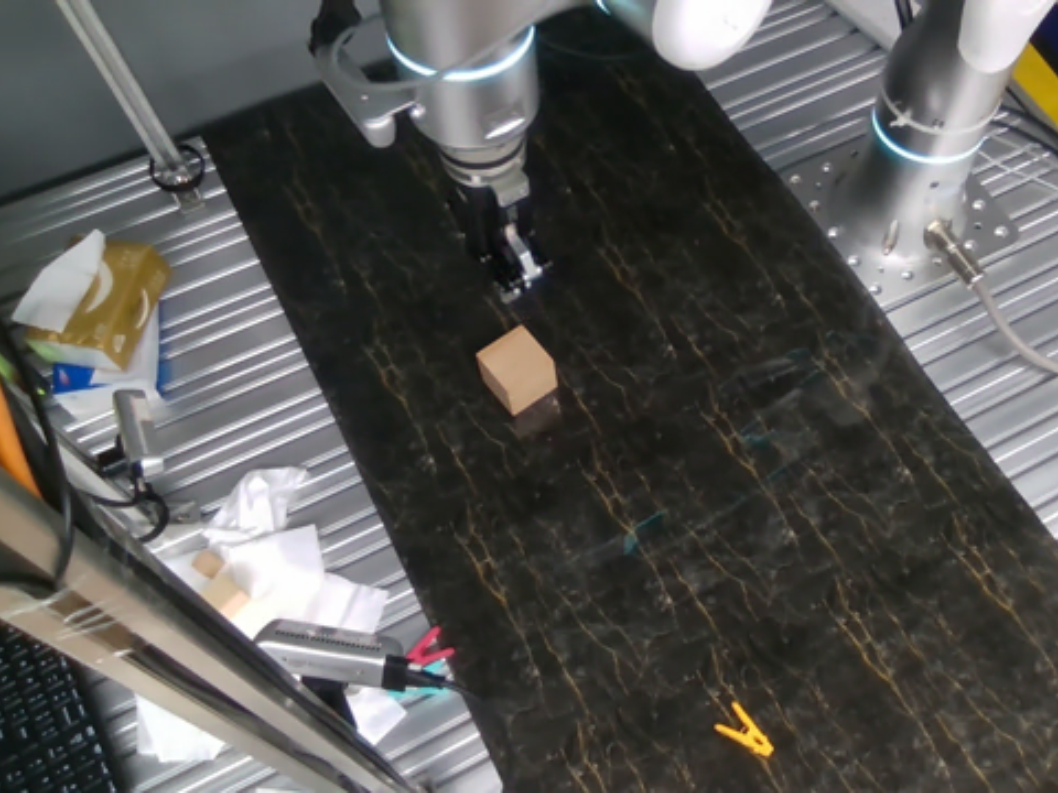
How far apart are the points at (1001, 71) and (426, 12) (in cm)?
59.1
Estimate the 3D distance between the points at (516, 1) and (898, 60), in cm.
49.3
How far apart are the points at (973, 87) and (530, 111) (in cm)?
47.0
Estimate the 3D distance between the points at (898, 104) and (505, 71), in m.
0.49
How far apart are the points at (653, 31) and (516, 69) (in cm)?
11.7
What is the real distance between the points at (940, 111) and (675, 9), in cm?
48.2
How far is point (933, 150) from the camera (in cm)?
106.3
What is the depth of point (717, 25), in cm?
63.6
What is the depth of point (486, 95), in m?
0.70
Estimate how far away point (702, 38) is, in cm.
63.7
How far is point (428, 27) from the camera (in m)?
0.65
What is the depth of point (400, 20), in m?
0.65
